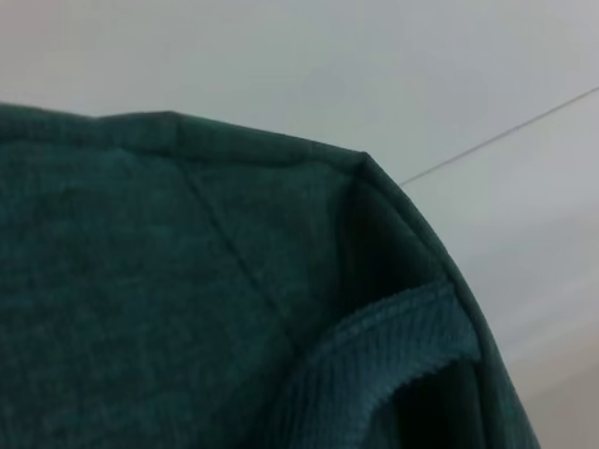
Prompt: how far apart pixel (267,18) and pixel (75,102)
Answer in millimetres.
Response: Roughly 129 mm in a straight line.

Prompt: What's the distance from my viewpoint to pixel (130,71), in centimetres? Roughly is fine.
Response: 47 cm from the camera.

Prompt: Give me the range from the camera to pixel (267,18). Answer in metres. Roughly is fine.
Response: Depth: 0.48 m.

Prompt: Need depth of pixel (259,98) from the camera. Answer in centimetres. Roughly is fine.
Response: 53 cm, roughly.

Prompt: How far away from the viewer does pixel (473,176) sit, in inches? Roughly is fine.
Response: About 29 in.

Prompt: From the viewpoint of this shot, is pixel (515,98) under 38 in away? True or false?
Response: True

